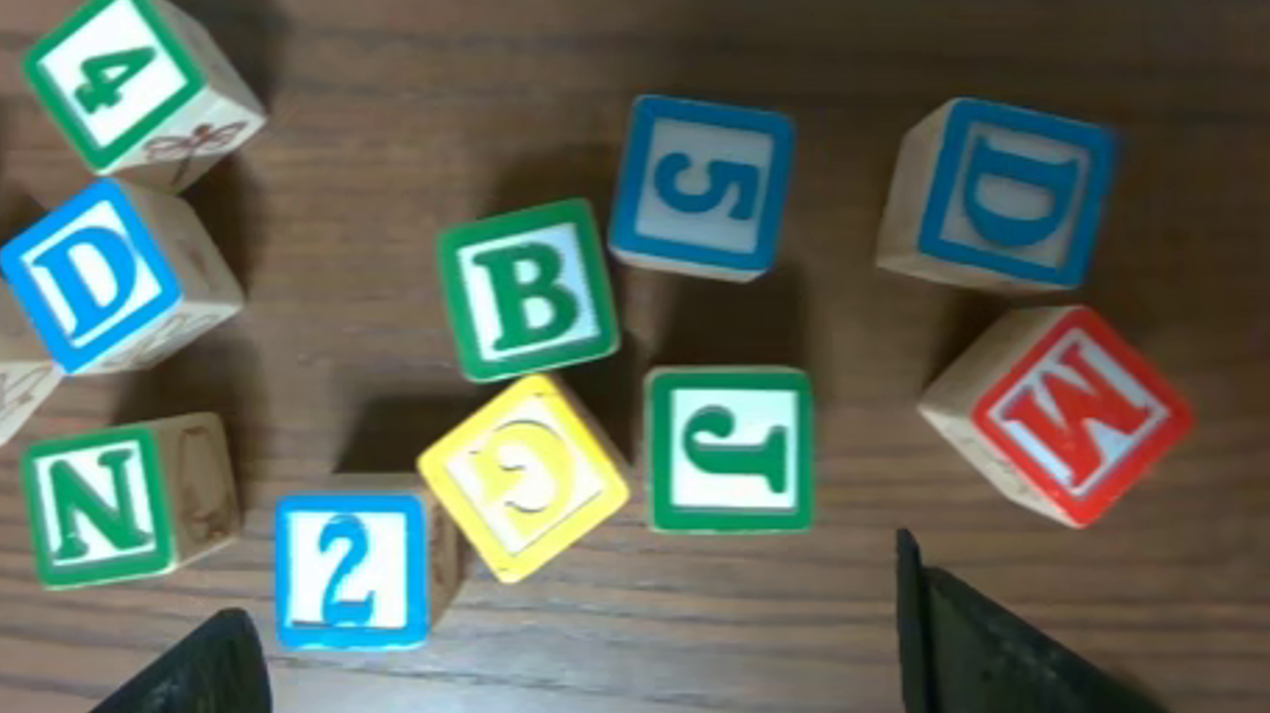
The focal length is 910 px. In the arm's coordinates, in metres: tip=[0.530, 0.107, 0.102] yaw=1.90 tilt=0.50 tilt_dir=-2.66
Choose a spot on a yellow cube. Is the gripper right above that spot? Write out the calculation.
Yellow cube: pixel (519, 469)
Spot straight below the gripper: (591, 545)
Error right in the image ~ -0.013 m
Error up in the image ~ 0.014 m
Image right, in the arm's axes = (cos(yaw), sin(yaw)) = (cos(1.90), sin(1.90)) = (-0.323, 0.946)
Image up, in the arm's axes = (-sin(yaw), cos(yaw)) = (-0.946, -0.323)
Move = error right * image right + error up * image up = -0.013 * (-0.323, 0.946) + 0.014 * (-0.946, -0.323) = (-0.009, -0.017) m
New position = tip + move = (0.530, 0.107) + (-0.009, -0.017) = (0.521, 0.090) m
Distance to move = sqrt((-0.009)**2 + (-0.017)**2) = 0.019 m
Lined up (within 0.02 m)? 0.019 < 0.02, so yes
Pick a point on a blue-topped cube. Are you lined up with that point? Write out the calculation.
Blue-topped cube: pixel (711, 154)
Spot straight below the gripper: (591, 545)
Error right in the image ~ 0.023 m
Error up in the image ~ 0.074 m
Image right, in the arm's axes = (cos(yaw), sin(yaw)) = (cos(1.90), sin(1.90)) = (-0.323, 0.946)
Image up, in the arm's axes = (-sin(yaw), cos(yaw)) = (-0.946, -0.323)
Move = error right * image right + error up * image up = 0.023 * (-0.323, 0.946) + 0.074 * (-0.946, -0.323) = (-0.077, -0.002) m
New position = tip + move = (0.530, 0.107) + (-0.077, -0.002) = (0.453, 0.105) m
Distance to move = sqrt((-0.077)**2 + (-0.002)**2) = 0.077 m
Lined up (within 0.02 m)? 0.077 >= 0.02, so no
